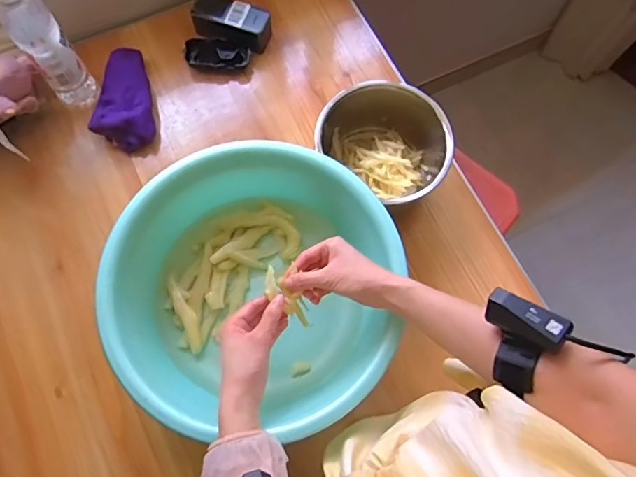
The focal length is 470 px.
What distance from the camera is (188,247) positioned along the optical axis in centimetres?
71.2

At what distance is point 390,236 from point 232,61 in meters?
0.430

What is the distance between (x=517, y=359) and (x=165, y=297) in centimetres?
47.3

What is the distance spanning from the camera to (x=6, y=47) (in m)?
0.730

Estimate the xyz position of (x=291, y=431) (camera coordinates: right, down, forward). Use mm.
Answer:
(-30, 220, 534)

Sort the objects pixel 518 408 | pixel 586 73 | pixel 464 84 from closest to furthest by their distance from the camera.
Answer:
pixel 518 408, pixel 586 73, pixel 464 84

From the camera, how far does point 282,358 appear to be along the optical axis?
684mm

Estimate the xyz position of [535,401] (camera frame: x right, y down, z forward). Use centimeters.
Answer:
(20.2, 15.2, 43.6)

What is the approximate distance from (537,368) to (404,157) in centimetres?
40.4

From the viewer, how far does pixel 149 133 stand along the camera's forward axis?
30.11 inches

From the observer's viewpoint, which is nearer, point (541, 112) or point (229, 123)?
point (229, 123)

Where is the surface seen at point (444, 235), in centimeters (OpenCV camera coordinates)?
(20.2, -0.5, 75.0)

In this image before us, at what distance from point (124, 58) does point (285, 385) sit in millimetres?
586

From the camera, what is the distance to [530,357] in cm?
43.6

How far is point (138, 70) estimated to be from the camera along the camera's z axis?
2.555 ft

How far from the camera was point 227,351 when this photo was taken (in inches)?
21.53

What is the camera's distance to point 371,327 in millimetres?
663

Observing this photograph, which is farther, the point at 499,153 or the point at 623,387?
the point at 499,153

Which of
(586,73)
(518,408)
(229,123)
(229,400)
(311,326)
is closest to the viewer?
(518,408)

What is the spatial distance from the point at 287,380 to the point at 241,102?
0.469 m

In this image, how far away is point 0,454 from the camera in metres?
0.630

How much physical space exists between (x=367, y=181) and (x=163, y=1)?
486mm

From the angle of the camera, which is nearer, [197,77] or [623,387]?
[623,387]
